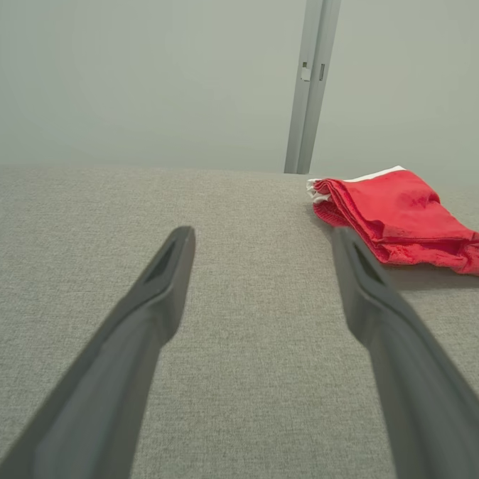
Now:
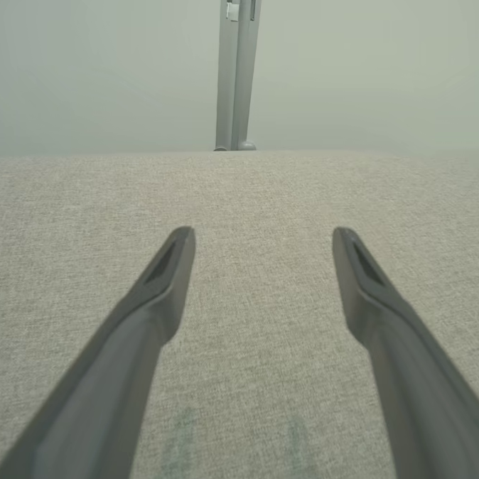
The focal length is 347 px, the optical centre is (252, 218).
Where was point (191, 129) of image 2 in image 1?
[265, 162]
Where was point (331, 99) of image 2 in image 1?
[383, 143]
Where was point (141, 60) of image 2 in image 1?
[234, 109]
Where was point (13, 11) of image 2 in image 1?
[152, 72]
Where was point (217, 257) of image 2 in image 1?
[286, 227]
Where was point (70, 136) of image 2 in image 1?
[175, 162]
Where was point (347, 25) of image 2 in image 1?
[399, 85]
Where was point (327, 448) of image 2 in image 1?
[340, 311]
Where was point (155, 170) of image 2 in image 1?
[247, 181]
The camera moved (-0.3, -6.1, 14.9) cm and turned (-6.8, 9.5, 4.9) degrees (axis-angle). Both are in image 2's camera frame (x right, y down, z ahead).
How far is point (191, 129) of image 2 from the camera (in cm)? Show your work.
In image 1: (265, 162)
Lens distortion: small
With the camera's turn undone = (265, 162) rotated by (6.8, -9.5, -4.9) degrees = (200, 120)
Parallax in x = 200 - 191 = 9 px, too small to triangulate
Depth by eye ≈ 67.1 cm
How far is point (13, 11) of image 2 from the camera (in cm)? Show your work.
In image 1: (152, 72)
Lens distortion: too large to triangulate
Depth by eye ≈ 49.8 cm
